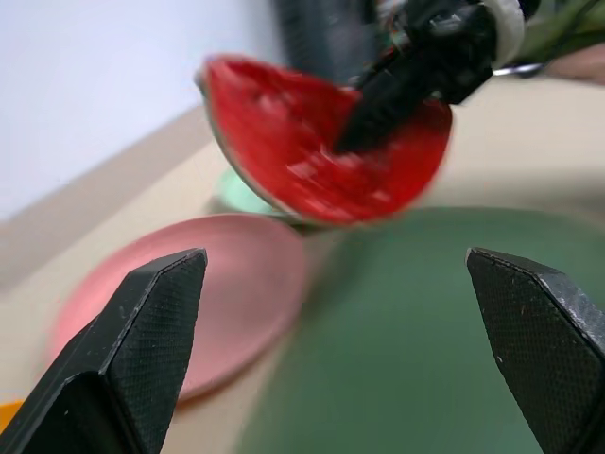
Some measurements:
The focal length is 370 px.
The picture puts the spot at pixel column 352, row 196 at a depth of 0.246 m.
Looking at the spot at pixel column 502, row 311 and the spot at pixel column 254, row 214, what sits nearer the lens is the spot at pixel column 502, row 311.
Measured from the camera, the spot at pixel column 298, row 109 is 0.239 m away.
